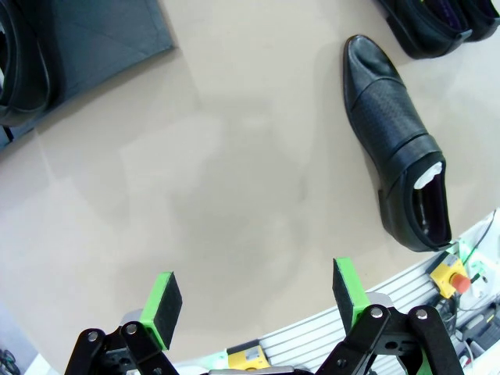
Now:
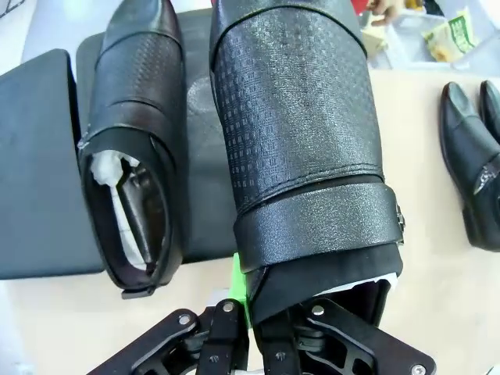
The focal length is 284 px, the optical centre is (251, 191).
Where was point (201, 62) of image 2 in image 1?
out of view
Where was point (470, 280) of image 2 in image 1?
[419, 98]
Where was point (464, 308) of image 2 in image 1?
hidden
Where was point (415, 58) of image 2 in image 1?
out of view
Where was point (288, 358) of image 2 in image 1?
on the gripper
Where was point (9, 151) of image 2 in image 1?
out of view
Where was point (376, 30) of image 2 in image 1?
out of view
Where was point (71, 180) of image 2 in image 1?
out of view
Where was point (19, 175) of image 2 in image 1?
out of view
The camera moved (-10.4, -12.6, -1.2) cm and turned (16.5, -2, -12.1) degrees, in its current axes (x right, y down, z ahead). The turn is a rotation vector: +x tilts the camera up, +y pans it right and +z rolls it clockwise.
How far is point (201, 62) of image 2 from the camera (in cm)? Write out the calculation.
In image 1: out of view, so can't triangulate
Depth by eye ~ 24.8 cm
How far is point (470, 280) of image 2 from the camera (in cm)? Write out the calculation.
In image 1: (419, 98)
Lens distortion: too large to triangulate
Depth by eye ~ 35.4 cm
